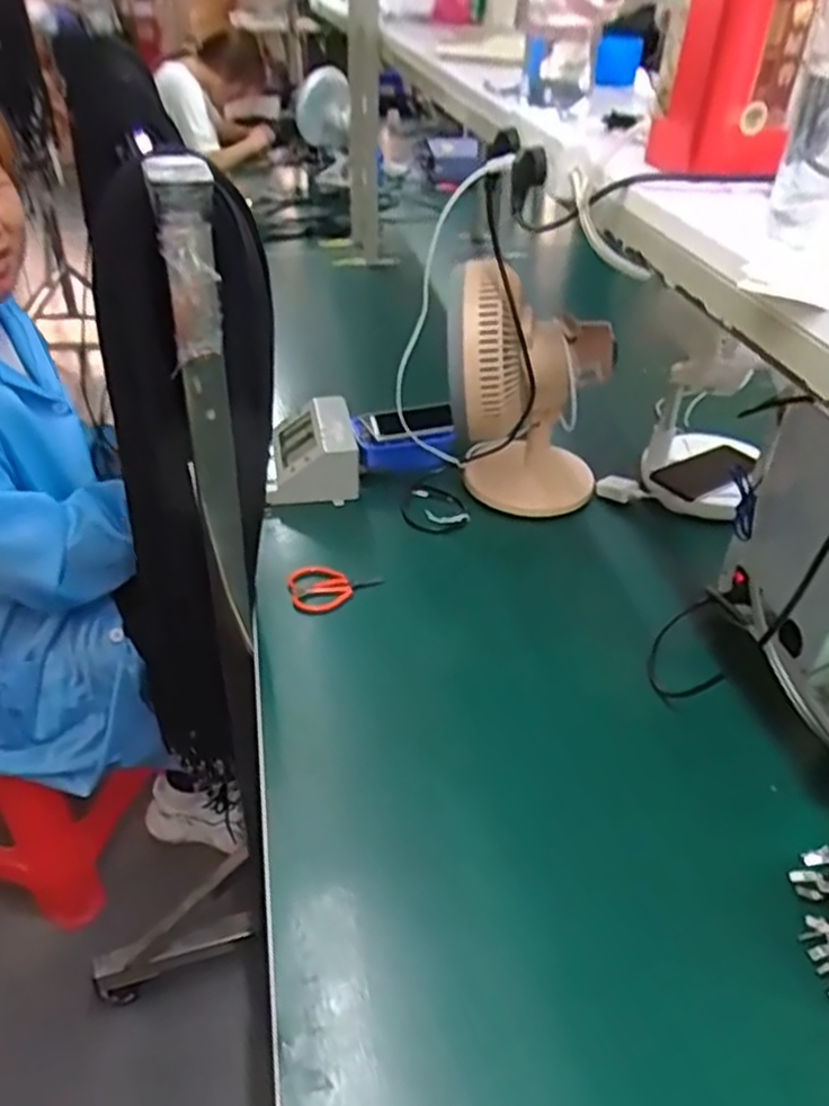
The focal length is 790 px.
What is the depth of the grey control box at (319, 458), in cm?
117.8
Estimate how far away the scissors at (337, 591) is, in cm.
99.4
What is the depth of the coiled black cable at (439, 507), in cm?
112.8
